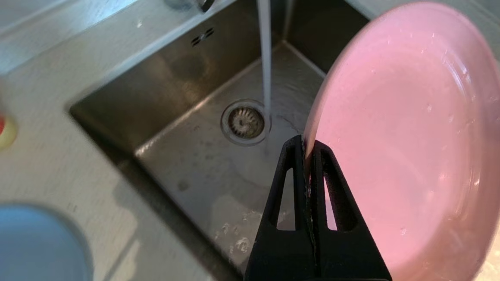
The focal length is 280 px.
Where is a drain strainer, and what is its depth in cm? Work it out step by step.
Pixel: (244, 126)
Endpoints: (235, 101), (253, 144)
Size in the image = √((253 − 235)² + (144 − 101)²) = 47 px
Physical size ≈ 11.5 cm
Distance = focal length × physical size ÷ size in the image = 280 × 11.5 ÷ 47 = 68.5 cm
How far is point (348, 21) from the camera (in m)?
0.567
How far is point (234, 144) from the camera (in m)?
0.647
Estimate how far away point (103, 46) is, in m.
0.430
